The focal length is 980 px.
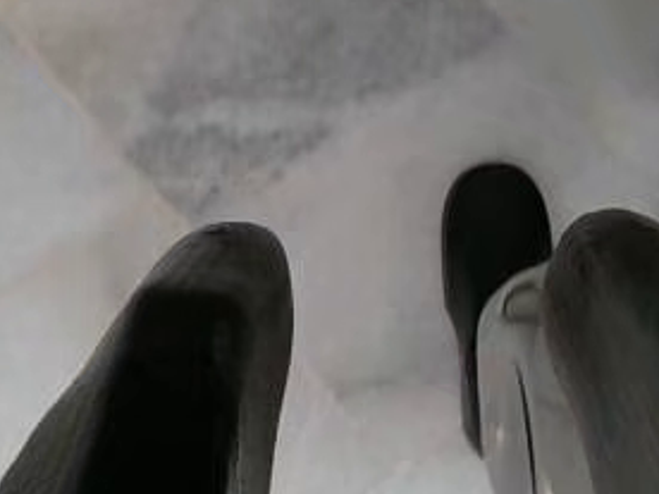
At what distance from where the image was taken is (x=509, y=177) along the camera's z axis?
64.1 cm

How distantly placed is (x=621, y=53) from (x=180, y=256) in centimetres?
59.2

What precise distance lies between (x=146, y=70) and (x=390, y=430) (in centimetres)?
29.8

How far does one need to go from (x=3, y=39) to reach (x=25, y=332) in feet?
0.672

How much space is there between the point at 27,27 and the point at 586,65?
0.383 metres

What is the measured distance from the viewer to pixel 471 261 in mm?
625

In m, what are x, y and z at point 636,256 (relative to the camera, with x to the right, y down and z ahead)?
(0.027, 0.001, 0.086)

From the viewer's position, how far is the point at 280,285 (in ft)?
0.353

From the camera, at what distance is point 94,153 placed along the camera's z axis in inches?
26.48

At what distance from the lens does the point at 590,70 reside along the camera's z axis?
2.099ft

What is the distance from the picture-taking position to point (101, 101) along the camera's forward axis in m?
0.669

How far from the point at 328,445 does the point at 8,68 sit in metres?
0.342

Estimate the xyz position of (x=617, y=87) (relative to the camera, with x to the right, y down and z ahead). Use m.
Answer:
(0.191, -0.106, 0.639)

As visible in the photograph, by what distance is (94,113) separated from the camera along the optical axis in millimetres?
671

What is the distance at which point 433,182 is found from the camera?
25.75 inches

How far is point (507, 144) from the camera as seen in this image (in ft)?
2.126

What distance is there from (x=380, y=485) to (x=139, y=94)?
0.316m

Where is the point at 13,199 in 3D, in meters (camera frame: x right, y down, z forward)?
(-0.220, -0.033, 0.680)
